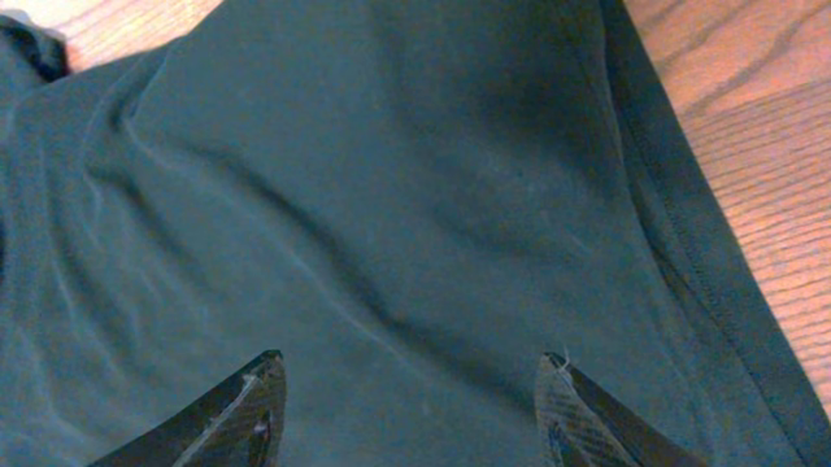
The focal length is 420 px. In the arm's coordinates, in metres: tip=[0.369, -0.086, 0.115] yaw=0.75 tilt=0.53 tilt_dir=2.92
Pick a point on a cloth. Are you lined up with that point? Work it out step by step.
Cloth: at (373, 186)
Going straight down, the gripper lands at: (489, 301)
Gap right in the image: about -0.064 m
Gap up in the image: about 0.060 m
Image right, in the arm's axes = (cos(yaw), sin(yaw)) = (cos(0.75), sin(0.75)) = (0.732, 0.682)
Image up, in the arm's axes = (-sin(yaw), cos(yaw)) = (-0.682, 0.732)
Move = gap right * image right + gap up * image up = -0.064 * (0.732, 0.682) + 0.060 * (-0.682, 0.732) = (-0.088, 0.000) m
New position = tip + move = (0.369, -0.086) + (-0.088, 0.000) = (0.281, -0.086) m
Distance to move = sqrt((-0.088)^2 + 0.000^2) = 0.088 m
Lined up (within 0.02 m)? 0.088 >= 0.02, so no
